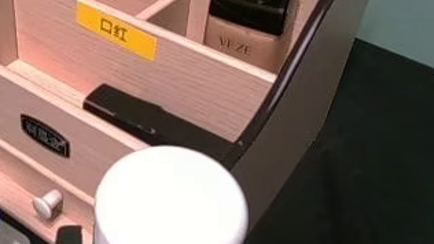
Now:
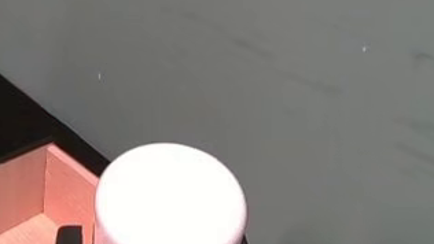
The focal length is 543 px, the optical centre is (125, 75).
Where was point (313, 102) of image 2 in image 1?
out of view
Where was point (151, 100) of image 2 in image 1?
out of view
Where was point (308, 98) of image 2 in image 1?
out of view
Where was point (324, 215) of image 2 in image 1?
out of view
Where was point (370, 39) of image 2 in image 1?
out of view
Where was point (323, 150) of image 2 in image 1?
out of view
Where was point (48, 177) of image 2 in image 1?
out of view
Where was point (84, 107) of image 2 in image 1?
out of view
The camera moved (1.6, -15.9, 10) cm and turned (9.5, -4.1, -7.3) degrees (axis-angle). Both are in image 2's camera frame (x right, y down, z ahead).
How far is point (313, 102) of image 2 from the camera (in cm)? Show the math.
Same point in image 1: out of view, so can't triangulate
Depth by eye ≈ 37.7 cm
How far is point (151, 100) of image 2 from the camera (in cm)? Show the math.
Same point in image 1: out of view, so can't triangulate
Depth by eye ≈ 50.1 cm
